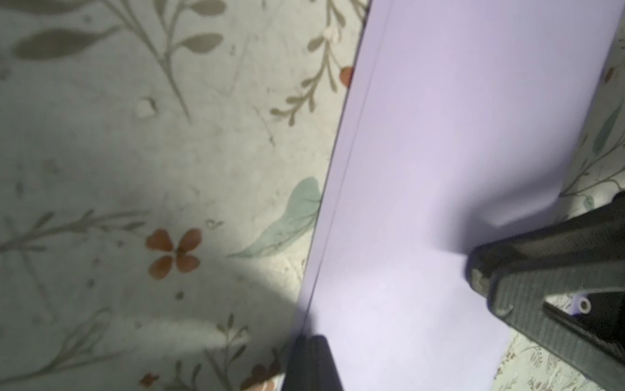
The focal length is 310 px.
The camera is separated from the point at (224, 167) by 6.8 centimetres.
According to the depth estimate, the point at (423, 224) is 10.3 centimetres from the camera.
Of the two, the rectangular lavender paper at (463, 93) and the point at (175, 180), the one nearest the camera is the point at (175, 180).
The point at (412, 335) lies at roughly 12.1 centimetres from the camera.
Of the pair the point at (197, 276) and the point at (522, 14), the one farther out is the point at (522, 14).
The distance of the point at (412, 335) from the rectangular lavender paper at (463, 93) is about 8.4 centimetres.
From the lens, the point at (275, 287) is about 8.5 centimetres away.
